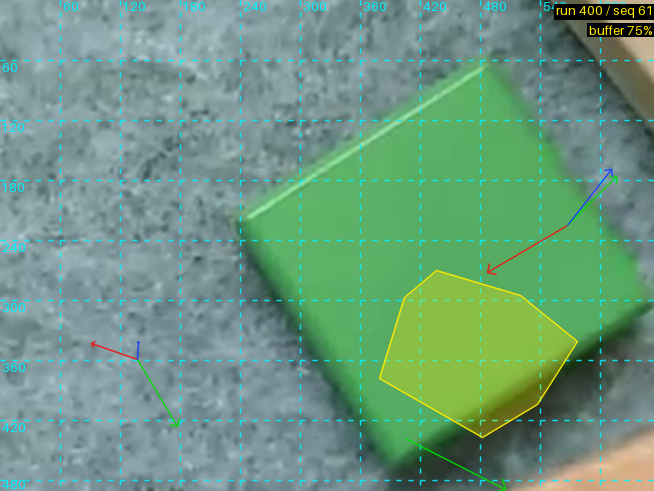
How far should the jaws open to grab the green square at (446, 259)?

3.5 centimeters

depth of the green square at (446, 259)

12.2 centimeters

